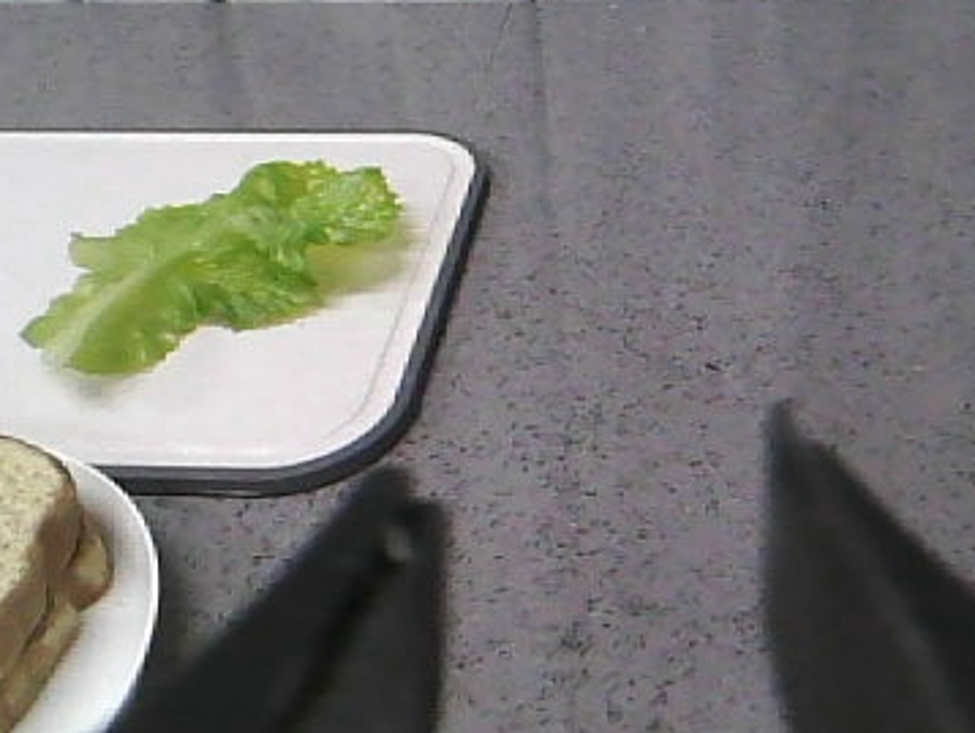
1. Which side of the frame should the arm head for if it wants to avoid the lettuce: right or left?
right
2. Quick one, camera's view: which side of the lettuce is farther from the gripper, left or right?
left
